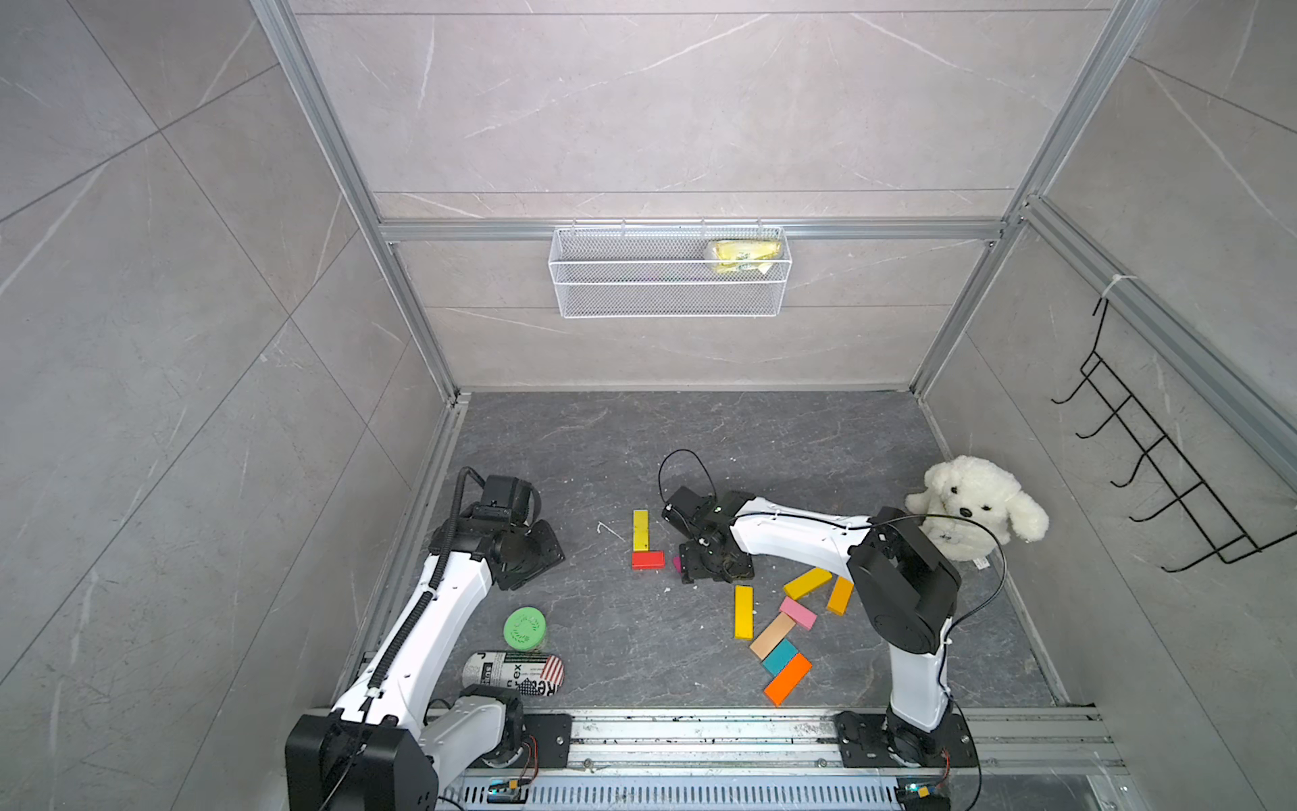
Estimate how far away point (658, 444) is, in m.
1.13
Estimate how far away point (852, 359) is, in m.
1.21
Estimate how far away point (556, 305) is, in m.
0.94
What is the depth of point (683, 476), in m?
1.07
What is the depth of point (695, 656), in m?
0.83
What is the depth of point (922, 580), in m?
0.52
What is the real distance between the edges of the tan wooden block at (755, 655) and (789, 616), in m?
0.09
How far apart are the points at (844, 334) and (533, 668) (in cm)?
94.6
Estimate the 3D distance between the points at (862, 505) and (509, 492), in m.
0.73
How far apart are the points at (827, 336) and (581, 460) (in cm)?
63.5
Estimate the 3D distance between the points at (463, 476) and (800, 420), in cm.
80.5
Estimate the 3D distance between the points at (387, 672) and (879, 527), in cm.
50.1
